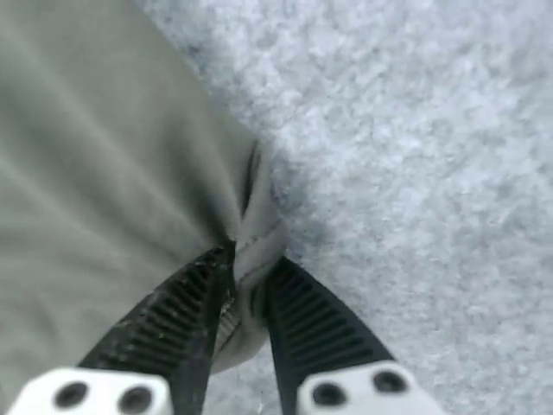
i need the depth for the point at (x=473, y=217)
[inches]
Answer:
Depth: 4.2 inches.
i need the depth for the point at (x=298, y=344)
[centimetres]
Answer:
Estimated at 9.0 centimetres.
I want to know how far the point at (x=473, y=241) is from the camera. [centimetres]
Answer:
11.1 centimetres.
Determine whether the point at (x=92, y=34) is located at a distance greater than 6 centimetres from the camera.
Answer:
yes
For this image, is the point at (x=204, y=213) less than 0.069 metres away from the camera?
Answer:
no
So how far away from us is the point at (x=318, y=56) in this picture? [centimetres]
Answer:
9.1 centimetres from the camera.
